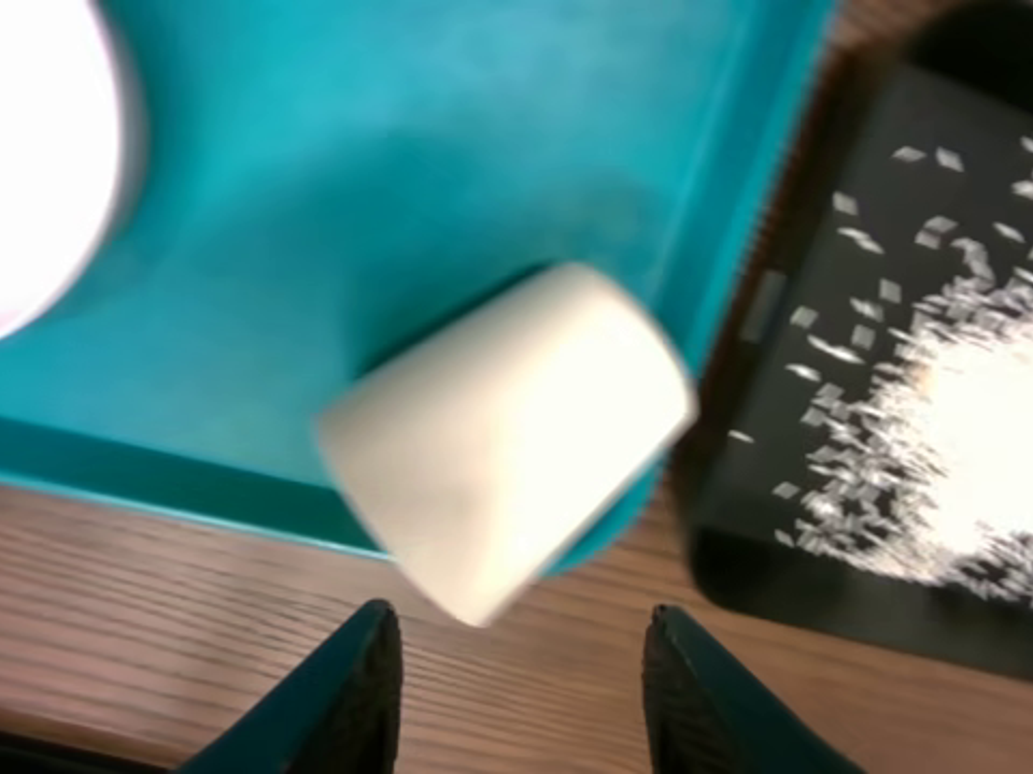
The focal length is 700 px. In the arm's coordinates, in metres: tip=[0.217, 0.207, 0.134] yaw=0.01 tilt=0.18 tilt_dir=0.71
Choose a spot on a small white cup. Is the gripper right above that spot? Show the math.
Small white cup: pixel (493, 437)
Spot straight below the gripper: (476, 431)
Gap right in the picture ~ 0.005 m
Gap up in the picture ~ -0.002 m
Picture right, in the arm's axes = (cos(yaw), sin(yaw)) = (cos(0.01), sin(0.01)) = (1.000, 0.010)
Picture up, in the arm's axes = (-sin(yaw), cos(yaw)) = (-0.010, 1.000)
Move = gap right * picture right + gap up * picture up = 0.005 * (1.000, 0.010) + (-0.002) * (-0.010, 1.000) = (0.005, -0.002) m
Goal = tip + move = (0.217, 0.207) + (0.005, -0.002) = (0.222, 0.205) m
Length of the move = sqrt(0.005**2 + (-0.002)**2) = 0.005 m
Lined up (within 0.02 m)? 0.005 < 0.02, so yes
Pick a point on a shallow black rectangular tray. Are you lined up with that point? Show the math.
Shallow black rectangular tray: pixel (1006, 72)
Spot straight below the gripper: (476, 431)
Gap right in the picture ~ 0.162 m
Gap up in the picture ~ 0.088 m
Picture right, in the arm's axes = (cos(yaw), sin(yaw)) = (cos(0.01), sin(0.01)) = (1.000, 0.010)
Picture up, in the arm's axes = (-sin(yaw), cos(yaw)) = (-0.010, 1.000)
Move = gap right * picture right + gap up * picture up = 0.162 * (1.000, 0.010) + 0.088 * (-0.010, 1.000) = (0.161, 0.090) m
Goal = tip + move = (0.217, 0.207) + (0.161, 0.090) = (0.378, 0.297) m
Length of the move = sqrt(0.161**2 + 0.090**2) = 0.184 m
Lined up (within 0.02 m)? 0.184 >= 0.02, so no
